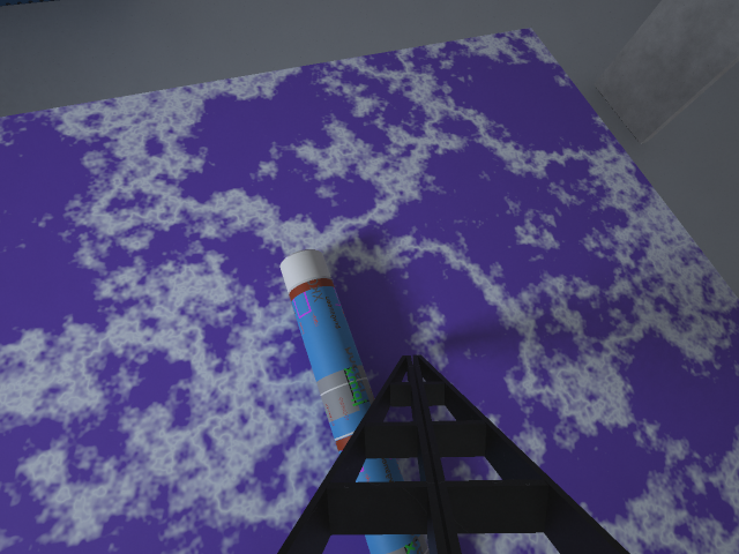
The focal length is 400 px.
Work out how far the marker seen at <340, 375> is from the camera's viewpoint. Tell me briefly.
Seen from the camera, the marker seen at <340, 375> lies at a depth of 140 mm.
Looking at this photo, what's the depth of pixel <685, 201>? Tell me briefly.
The z-distance from the camera to pixel <685, 201> is 1229 mm.
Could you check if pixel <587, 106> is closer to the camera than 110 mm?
no
